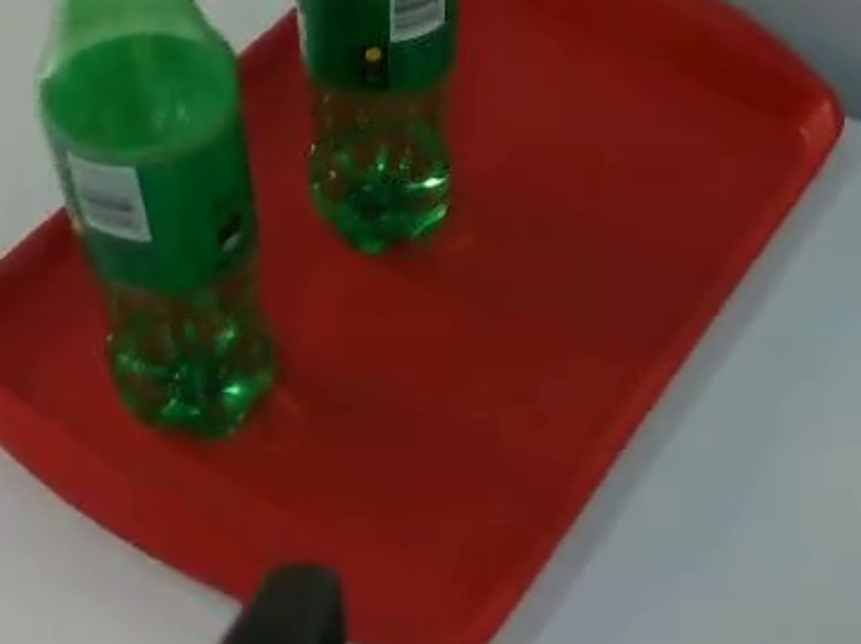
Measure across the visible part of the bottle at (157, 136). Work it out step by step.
Actual span ~ 5.8 cm
Endpoints: (53, 150), (242, 125)
Span in the image = sqrt((242 - 53)**2 + (150 - 125)**2) = 191 px
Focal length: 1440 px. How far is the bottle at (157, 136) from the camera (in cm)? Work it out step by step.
Distance from the camera = focal length * actual span / span in the image = 1440 * 5.8 / 191 = 43.7 cm
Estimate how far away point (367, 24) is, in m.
0.52
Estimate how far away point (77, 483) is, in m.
0.53
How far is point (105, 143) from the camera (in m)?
0.43
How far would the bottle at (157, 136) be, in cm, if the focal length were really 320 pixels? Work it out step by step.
Distance from the camera = focal length * actual span / span in the image = 320 * 5.8 / 191 = 9.7 cm
